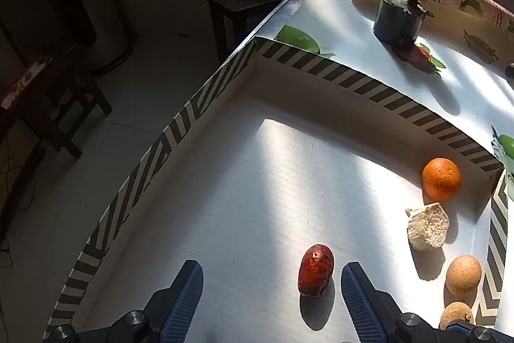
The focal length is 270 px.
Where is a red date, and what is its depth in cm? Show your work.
Pixel: (316, 268)
Edge pixels: (300, 266), (331, 274)
Span in the image = √((331 − 300)² + (274 − 266)²) = 32 px
Physical span ≈ 1.6 cm
Distance from the camera = focal length × physical span ÷ span in the image = 270 × 1.6 ÷ 32 = 13.5 cm
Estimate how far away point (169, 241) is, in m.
0.147
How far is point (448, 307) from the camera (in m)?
0.130
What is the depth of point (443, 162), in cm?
15.5
